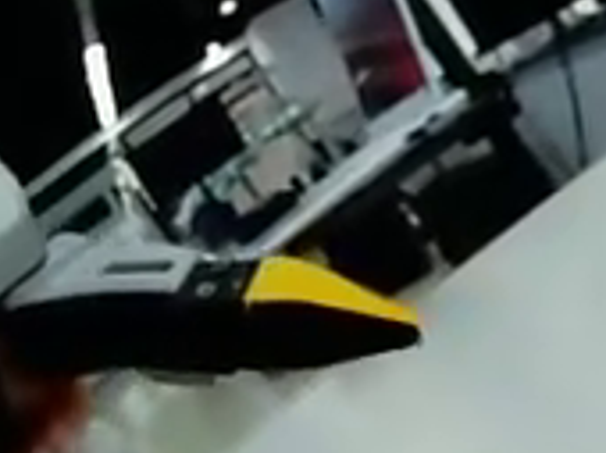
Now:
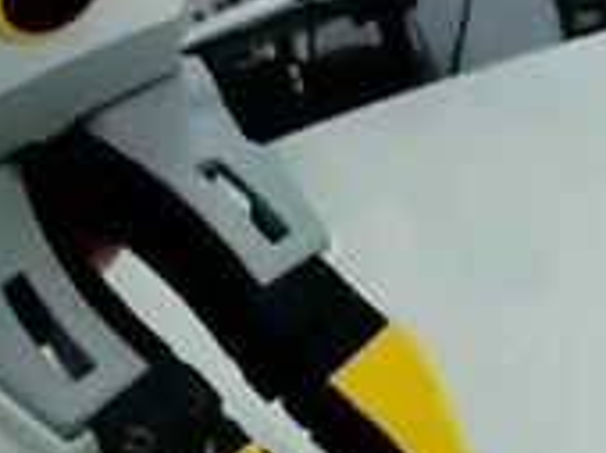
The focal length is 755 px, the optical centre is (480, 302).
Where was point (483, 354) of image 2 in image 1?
out of view
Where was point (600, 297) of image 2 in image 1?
out of view
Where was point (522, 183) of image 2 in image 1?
out of view
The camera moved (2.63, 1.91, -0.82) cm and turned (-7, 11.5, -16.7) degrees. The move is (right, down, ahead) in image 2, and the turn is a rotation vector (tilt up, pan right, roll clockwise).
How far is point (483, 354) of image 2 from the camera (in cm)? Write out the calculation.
Same point in image 1: out of view, so can't triangulate
Estimated depth ~ 25.2 cm
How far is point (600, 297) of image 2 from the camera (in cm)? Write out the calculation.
Same point in image 1: out of view, so can't triangulate
Estimated depth ~ 27.0 cm
